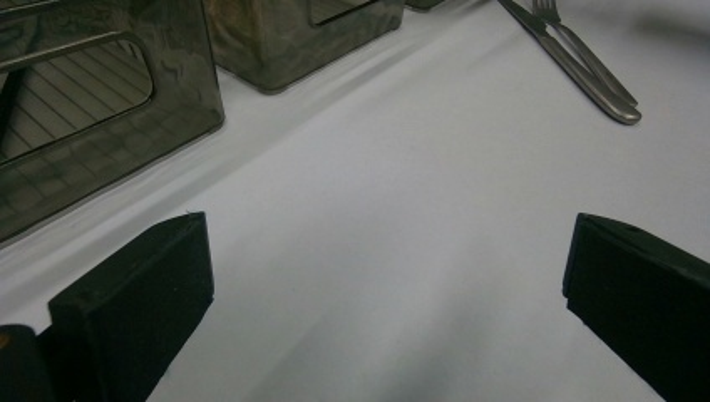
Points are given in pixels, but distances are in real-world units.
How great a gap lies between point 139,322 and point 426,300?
107 millimetres

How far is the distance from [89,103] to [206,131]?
7.1 cm

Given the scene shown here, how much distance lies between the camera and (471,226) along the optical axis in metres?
0.17

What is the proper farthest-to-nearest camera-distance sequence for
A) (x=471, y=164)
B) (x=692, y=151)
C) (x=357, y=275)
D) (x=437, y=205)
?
(x=692, y=151) > (x=471, y=164) > (x=437, y=205) > (x=357, y=275)

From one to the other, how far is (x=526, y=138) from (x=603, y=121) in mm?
64

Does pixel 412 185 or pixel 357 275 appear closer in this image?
pixel 357 275

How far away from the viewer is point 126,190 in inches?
6.61

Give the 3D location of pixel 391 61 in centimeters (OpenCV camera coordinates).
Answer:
(2.6, -10.3, 26.6)

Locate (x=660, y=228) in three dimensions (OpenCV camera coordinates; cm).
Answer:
(15.3, 1.4, 18.1)

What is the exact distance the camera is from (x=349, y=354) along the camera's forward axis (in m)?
0.13

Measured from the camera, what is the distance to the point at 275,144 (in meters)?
0.20

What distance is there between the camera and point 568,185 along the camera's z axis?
0.20 m

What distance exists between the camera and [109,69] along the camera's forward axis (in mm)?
225

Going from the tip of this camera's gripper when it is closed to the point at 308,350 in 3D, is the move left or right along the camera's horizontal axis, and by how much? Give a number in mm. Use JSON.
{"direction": "left", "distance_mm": 26}

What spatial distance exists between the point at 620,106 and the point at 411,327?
0.22 meters

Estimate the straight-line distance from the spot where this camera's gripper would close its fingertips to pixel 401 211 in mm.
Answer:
62

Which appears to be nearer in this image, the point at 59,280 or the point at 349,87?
the point at 59,280

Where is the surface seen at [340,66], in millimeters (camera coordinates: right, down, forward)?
(-10, -95, 255)

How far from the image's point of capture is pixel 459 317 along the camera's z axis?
0.466 feet

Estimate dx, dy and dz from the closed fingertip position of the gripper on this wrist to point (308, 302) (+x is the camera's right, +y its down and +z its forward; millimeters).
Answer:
(-27, 32, 28)

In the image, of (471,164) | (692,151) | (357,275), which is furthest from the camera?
(692,151)

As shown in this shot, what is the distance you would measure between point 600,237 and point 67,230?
18.9 centimetres

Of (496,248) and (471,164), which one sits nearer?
(496,248)

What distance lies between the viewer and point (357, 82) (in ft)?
0.80

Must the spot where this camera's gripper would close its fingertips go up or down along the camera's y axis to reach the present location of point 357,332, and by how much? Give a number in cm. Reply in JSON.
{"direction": "down", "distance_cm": 4.1}

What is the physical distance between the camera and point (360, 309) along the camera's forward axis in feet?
0.46

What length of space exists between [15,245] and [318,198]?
0.409 feet
